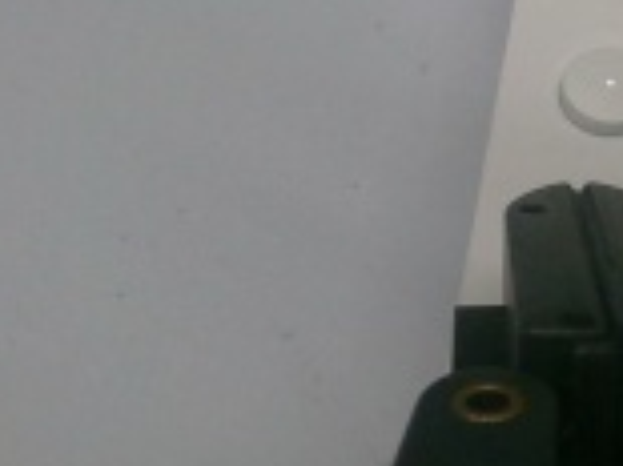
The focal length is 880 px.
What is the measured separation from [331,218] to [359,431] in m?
0.040

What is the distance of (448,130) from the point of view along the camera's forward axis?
0.166 meters

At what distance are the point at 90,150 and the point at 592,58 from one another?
97 mm

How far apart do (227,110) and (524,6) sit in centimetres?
6.4

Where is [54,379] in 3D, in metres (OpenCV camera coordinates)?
(-0.041, 0.024, 0.155)

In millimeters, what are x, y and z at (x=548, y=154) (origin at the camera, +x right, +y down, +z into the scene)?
(31, -10, 112)

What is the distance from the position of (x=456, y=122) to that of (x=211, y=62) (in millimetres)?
52

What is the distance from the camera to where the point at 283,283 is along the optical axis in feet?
0.513

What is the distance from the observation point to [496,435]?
0.066 m

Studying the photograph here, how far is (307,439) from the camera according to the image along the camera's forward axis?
0.142m

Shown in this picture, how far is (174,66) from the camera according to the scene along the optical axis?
18.4 centimetres

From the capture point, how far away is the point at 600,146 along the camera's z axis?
11.2cm

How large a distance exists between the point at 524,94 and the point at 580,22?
0.026 meters

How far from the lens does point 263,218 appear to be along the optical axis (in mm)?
163

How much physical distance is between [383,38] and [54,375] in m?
0.088

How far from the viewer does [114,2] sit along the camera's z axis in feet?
0.638

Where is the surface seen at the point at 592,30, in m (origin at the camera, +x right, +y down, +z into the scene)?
(0.046, -0.033, 0.136)

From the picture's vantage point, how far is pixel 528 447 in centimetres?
6.4
